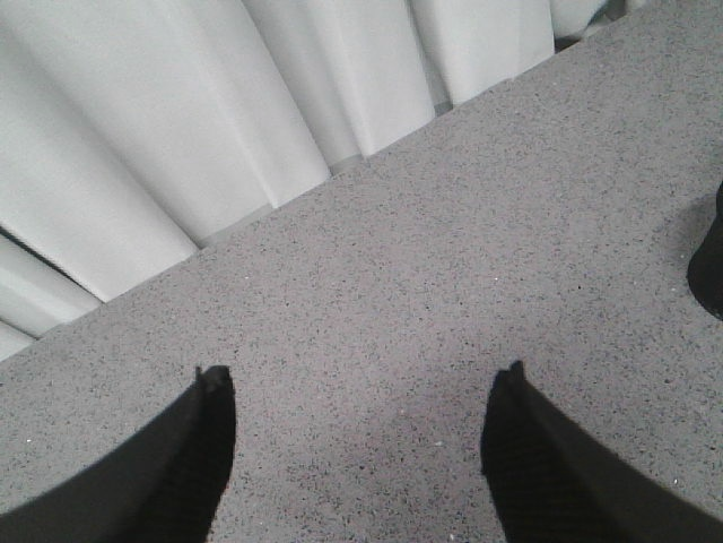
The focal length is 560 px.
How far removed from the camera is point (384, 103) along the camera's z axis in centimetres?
54.3

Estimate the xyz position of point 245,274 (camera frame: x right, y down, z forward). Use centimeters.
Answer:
(-11.4, 2.4, 54.2)

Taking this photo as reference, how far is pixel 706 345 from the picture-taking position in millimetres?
417

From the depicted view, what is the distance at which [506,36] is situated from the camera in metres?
0.550

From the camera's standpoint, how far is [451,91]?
590 millimetres

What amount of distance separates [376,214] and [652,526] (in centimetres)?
48.8

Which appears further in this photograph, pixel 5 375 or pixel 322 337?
pixel 5 375

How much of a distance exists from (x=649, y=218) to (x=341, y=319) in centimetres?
27.9

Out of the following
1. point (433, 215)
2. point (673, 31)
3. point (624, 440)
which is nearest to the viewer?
point (624, 440)

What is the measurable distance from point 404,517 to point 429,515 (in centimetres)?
1.8

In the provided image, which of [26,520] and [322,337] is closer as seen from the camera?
[26,520]

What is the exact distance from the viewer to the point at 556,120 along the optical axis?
564mm

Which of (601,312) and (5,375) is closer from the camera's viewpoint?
(601,312)

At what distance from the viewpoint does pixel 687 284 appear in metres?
0.444

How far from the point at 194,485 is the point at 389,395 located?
0.371 metres

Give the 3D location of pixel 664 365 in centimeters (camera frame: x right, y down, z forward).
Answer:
(22.3, 8.6, 41.5)

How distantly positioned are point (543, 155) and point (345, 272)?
0.735ft

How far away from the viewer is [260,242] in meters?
0.559

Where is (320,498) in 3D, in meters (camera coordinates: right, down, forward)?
(-0.031, 0.184, 0.416)

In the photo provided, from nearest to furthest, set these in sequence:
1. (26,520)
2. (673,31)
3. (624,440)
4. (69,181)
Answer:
(26,520) → (624,440) → (69,181) → (673,31)

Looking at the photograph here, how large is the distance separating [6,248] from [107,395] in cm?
15.1

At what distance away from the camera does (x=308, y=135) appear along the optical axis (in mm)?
532

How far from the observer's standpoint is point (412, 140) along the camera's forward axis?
590 mm
